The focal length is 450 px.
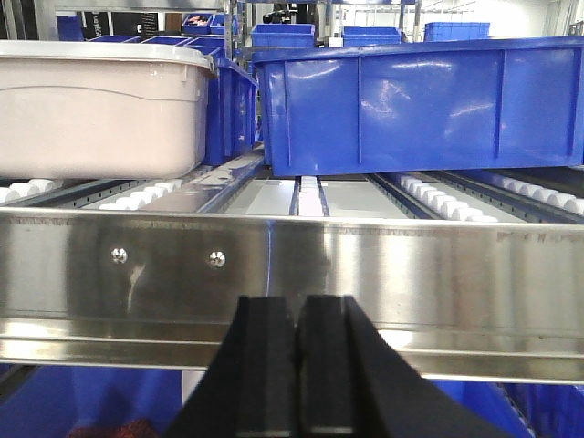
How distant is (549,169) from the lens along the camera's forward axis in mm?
670

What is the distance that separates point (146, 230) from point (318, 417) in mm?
198

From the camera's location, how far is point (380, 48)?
23.37 inches

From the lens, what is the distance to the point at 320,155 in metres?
0.647

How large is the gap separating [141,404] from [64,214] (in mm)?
807

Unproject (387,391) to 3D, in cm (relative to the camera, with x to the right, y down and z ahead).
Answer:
(1.5, 3.1, 7.4)

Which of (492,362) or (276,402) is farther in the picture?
(492,362)

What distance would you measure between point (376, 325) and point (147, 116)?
1.201 feet

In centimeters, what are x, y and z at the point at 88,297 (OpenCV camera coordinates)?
(-11.7, 5.5, 26.0)

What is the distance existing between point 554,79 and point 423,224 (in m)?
0.476

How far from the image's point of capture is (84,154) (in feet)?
1.685

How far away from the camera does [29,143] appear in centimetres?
51.2

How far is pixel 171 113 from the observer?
0.521 meters

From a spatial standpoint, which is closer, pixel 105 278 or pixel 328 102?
pixel 105 278

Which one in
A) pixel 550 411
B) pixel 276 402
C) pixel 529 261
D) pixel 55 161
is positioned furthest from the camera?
pixel 550 411

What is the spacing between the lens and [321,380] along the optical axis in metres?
0.082

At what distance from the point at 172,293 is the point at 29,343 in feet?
0.306

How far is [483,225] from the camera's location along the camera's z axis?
0.247m

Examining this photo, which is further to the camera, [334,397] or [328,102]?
[328,102]

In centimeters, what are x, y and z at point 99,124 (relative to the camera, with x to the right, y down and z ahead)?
(-21.5, -8.7, 50.3)

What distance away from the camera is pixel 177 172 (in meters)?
0.558

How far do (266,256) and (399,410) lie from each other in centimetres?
19.0

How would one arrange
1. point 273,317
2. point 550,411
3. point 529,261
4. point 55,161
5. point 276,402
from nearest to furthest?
point 276,402 < point 273,317 < point 529,261 < point 55,161 < point 550,411
